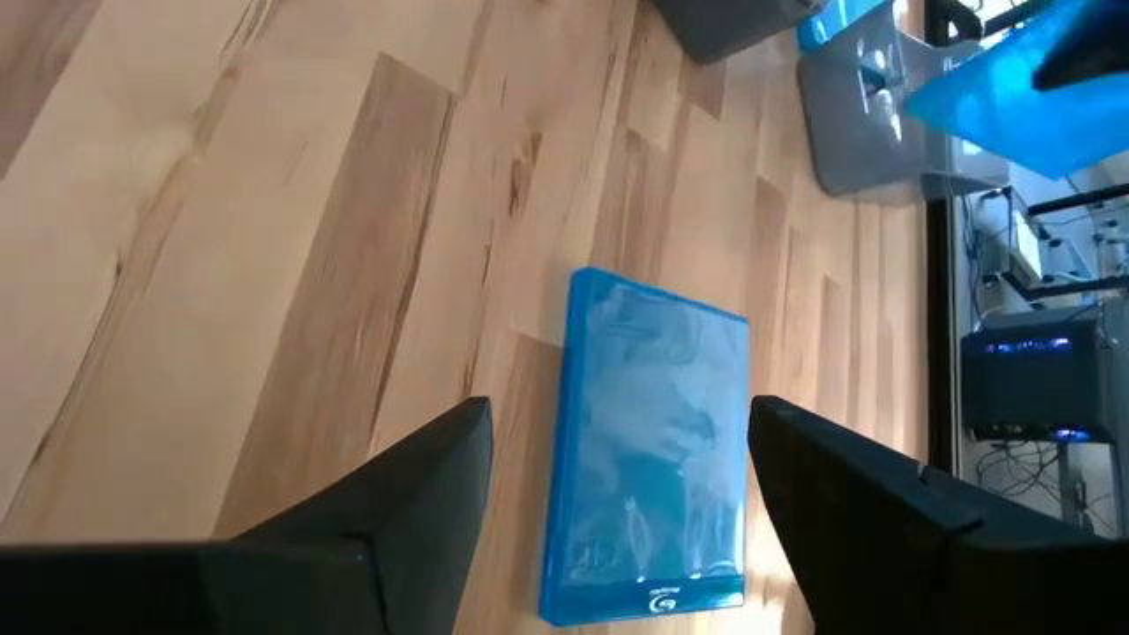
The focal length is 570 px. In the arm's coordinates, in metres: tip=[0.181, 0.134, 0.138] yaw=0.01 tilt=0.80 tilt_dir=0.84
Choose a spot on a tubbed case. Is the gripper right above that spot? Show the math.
Tubbed case: at (644, 540)
Spot straight below the gripper: (382, 424)
Offset right in the picture ≈ 0.135 m
Offset up in the picture ≈ -0.057 m
Picture right, in the arm's axes = (cos(yaw), sin(yaw)) = (cos(0.01), sin(0.01)) = (1.000, 0.010)
Picture up, in the arm's axes = (-sin(yaw), cos(yaw)) = (-0.010, 1.000)
Move = offset right * picture right + offset up * picture up = 0.135 * (1.000, 0.010) + (-0.057) * (-0.010, 1.000) = (0.136, -0.056) m
Goal = tip + move = (0.181, 0.134) + (0.136, -0.056) = (0.317, 0.078) m
Distance to move = sqrt(0.136^2 + (-0.056)^2) = 0.147 m
Lined up (within 0.02 m)? 0.147 >= 0.02, so no
